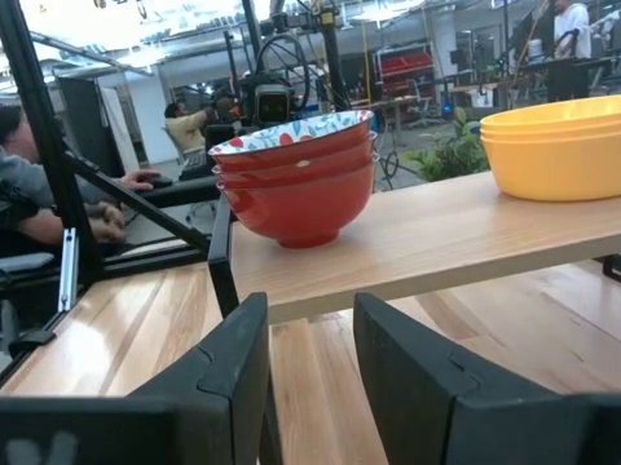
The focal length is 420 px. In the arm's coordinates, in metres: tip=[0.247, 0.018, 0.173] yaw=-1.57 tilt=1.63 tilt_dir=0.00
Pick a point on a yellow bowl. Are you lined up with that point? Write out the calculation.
Yellow bowl: pixel (584, 168)
Where the gripper would land if lowered straight down: below the image
Gap right in the image ≈ 0.198 m
Gap up in the image ≈ 0.182 m
Image right, in the arm's axes = (cos(yaw), sin(yaw)) = (cos(-1.57), sin(-1.57)) = (0.001, -1.000)
Image up, in the arm's axes = (-sin(yaw), cos(yaw)) = (1.000, 0.001)
Move = gap right · image right + gap up · image up = 0.198 · (0.001, -1.000) + 0.182 · (1.000, 0.001) = (0.182, -0.198) m
New position = tip + move = (0.247, 0.018) + (0.182, -0.198) = (0.429, -0.180) m
Distance to move = √(0.182² + (-0.198)²) = 0.269 m
Lined up (within 0.02 m)? 0.269 ≥ 0.02, so no
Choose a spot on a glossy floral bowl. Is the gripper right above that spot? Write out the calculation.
Glossy floral bowl: pixel (351, 159)
Where the gripper would land if lowered straight down: below the image
Gap right in the image ≈ 0.040 m
Gap up in the image ≈ 0.165 m
Image right, in the arm's axes = (cos(yaw), sin(yaw)) = (cos(-1.57), sin(-1.57)) = (0.001, -1.000)
Image up, in the arm's axes = (-sin(yaw), cos(yaw)) = (1.000, 0.001)
Move = gap right · image right + gap up · image up = 0.040 · (0.001, -1.000) + 0.165 · (1.000, 0.001) = (0.165, -0.040) m
New position = tip + move = (0.247, 0.018) + (0.165, -0.040) = (0.412, -0.022) m
Distance to move = √(0.165² + (-0.040)²) = 0.170 m
Lined up (within 0.02 m)? 0.170 ≥ 0.02, so no
